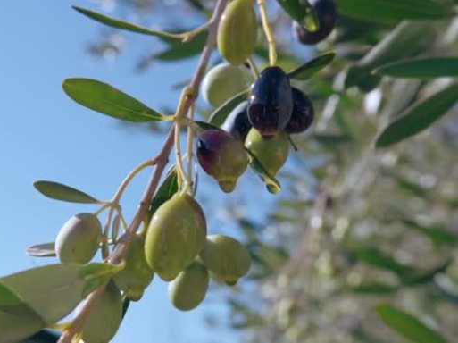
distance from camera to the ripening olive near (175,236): 39 cm.
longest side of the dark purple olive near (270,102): 2 cm.
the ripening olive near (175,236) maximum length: 2 cm.
